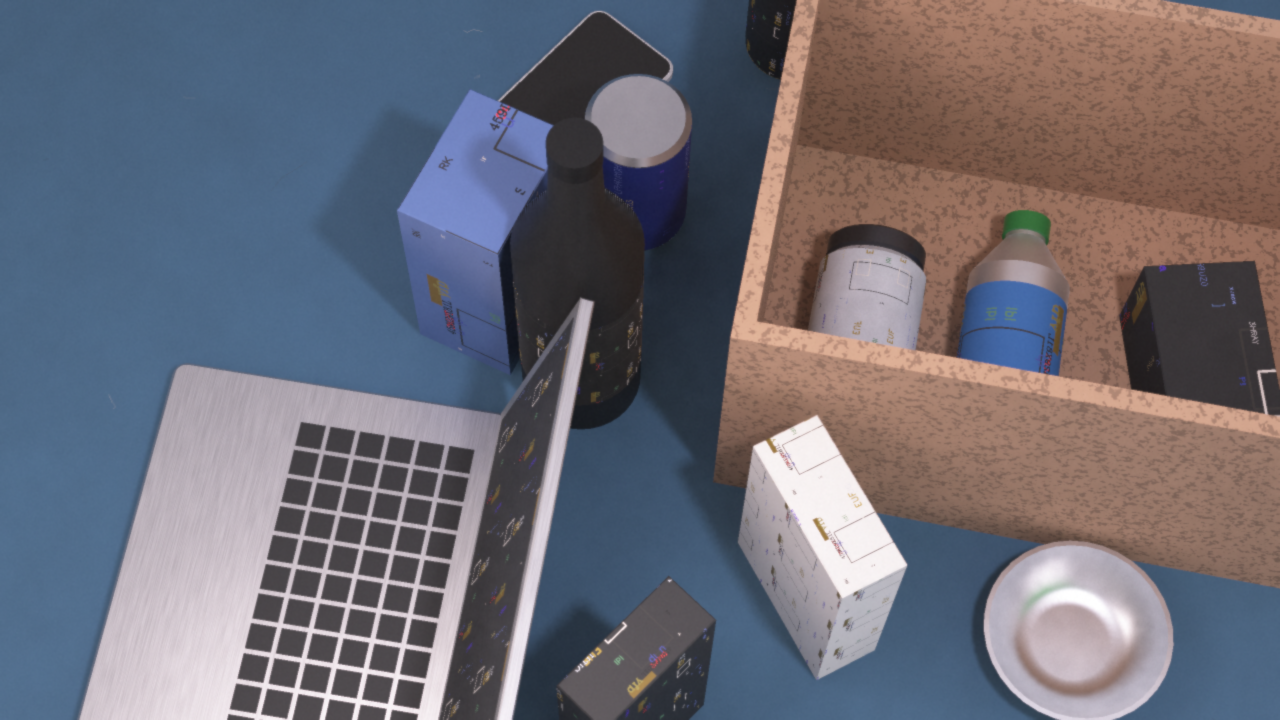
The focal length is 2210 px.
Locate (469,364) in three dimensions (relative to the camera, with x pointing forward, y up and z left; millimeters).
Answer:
(1420, -3, 109)

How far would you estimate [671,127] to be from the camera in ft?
4.437

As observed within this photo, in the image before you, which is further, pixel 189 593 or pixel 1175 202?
pixel 1175 202

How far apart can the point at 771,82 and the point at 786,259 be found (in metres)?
0.136

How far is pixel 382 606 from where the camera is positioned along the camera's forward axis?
4.398ft

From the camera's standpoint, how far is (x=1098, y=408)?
1.179m

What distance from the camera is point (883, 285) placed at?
136.8 centimetres

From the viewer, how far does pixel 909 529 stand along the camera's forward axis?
137.8 centimetres

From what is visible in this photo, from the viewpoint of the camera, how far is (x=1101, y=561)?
134.8 centimetres

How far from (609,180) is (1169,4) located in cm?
35.1

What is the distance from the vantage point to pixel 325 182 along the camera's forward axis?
1.472m

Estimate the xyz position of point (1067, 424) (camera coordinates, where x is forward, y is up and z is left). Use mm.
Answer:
(1206, -35, -233)

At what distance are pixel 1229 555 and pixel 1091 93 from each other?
0.293 metres

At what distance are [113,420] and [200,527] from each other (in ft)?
0.326

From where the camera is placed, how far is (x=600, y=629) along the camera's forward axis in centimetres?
135.0

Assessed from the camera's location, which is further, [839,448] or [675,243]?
[675,243]

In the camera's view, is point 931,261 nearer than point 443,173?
No
